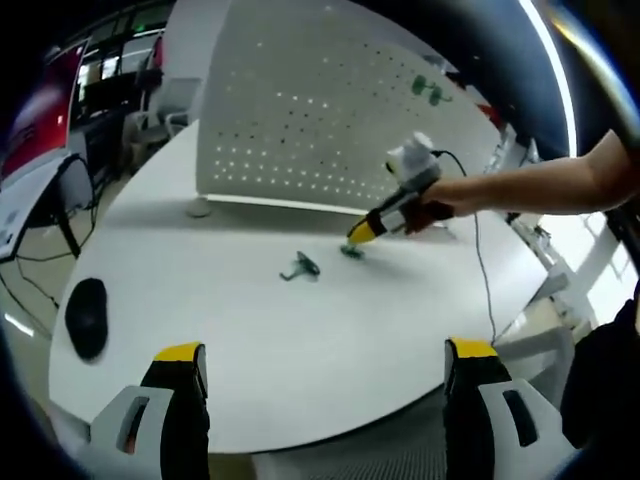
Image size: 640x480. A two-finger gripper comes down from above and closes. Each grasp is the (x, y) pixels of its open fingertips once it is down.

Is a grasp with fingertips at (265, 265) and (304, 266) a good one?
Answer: No

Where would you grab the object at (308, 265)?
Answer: [[295, 272], [314, 260]]

